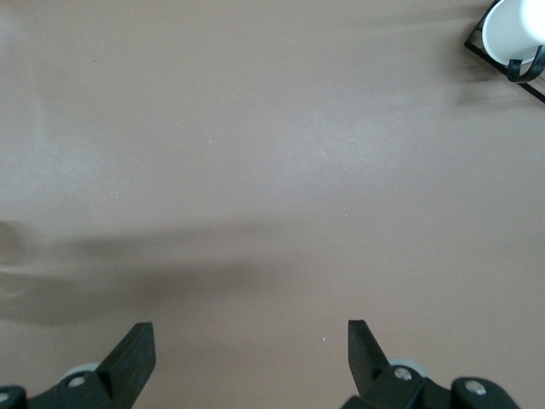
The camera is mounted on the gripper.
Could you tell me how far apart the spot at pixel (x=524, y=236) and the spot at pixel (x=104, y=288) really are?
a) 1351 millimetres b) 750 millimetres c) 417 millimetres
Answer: b)
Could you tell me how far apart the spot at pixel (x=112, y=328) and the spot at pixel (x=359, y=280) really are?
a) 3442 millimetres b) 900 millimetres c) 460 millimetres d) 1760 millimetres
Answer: c)
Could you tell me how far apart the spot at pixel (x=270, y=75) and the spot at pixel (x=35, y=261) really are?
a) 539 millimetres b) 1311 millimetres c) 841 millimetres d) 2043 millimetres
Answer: a)
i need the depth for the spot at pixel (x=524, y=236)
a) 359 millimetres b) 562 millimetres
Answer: b)
